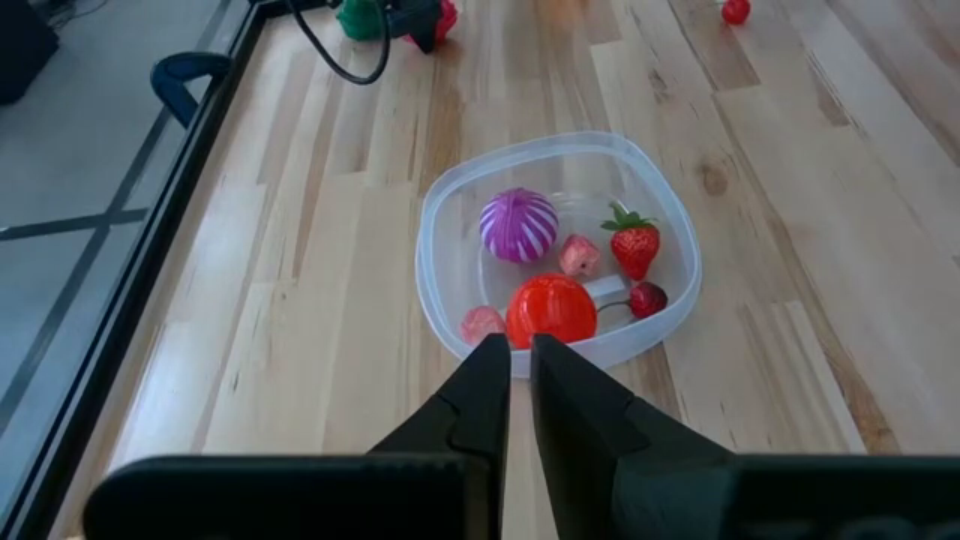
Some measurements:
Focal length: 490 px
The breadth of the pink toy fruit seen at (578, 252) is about 2.6 cm.
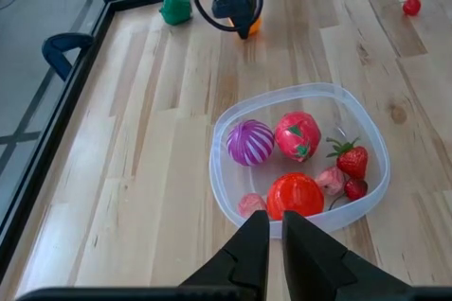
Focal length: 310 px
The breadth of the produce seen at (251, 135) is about 5.1 cm.
